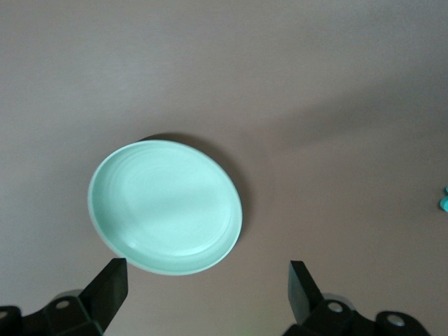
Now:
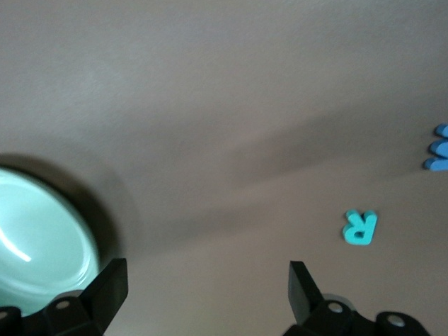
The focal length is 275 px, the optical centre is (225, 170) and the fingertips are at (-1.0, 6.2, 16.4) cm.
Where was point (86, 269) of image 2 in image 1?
[222, 232]
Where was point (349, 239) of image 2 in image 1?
out of view
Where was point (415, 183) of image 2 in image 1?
out of view
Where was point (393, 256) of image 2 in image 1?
out of view
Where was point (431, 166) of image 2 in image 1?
out of view
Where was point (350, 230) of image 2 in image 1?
out of view
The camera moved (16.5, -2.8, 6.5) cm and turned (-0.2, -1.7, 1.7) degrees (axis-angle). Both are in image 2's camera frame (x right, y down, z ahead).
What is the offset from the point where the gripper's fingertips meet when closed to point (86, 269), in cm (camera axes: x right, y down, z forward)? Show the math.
Match in image 1: (222, 232)
Lens distortion: small
Without the rotation = (222, 232) rotated by (0.2, 1.7, -1.7) degrees = (232, 231)
Parallax in x = 232 - 86 = 146 px
Pixels from centre = 232 - 225 = 7 px
Depth = (focal length · move right - pixels from centre · move ahead) / parallax = (275 · 16.5 - 7 · 6.5) / 146 = (4537.5 - 45.5) / 146 = 4492 / 146 = 30.8 cm
Right of the camera = (x - centre x) · depth / focal length = (86 - 225) · 30.8 / 275 = -15.6 cm
Down from the camera = (y - centre y) · depth / focal length = (269 - 170) · 30.8 / 275 = 11.1 cm
Offset = (right, down, depth) - fingertips = (-15.6, 11.1, 30.8) - (-1.0, 6.2, 16.4) = (-14.6, 4.9, 14.4) cm
Between the fingers? no
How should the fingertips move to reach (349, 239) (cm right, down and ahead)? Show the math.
Match in image 1: out of view, so can't triangulate
Depth ≈ 26.2 cm
Right of the camera = (x - centre x) · depth / focal length = (349 - 225) · 26.2 / 275 = 11.8 cm
Down from the camera = (y - centre y) · depth / focal length = (239 - 170) · 26.2 / 275 = 6.6 cm
Offset = (right, down, depth) - fingertips = (11.8, 6.6, 26.2) - (-1.0, 6.2, 16.4) = (12.8, 0.4, 9.8) cm
Between the fingers? no
